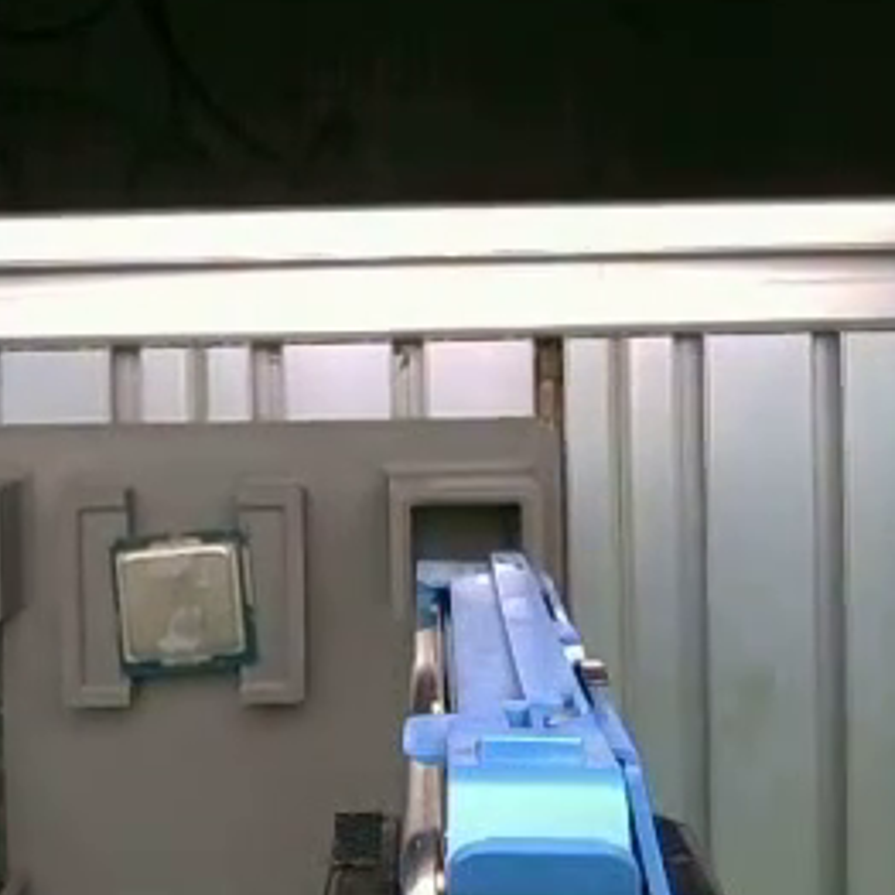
(1) Which half of the photo, right or left, would you crop off to keep the processor chip at (182, 585)?
(A) left
(B) right
Solution: B
(2) Suppose a fan blew on the processor chip at (182, 585) from the side that faces the centre of the picture. Which way would it get pushed, right or left?
(A) left
(B) right
Solution: A
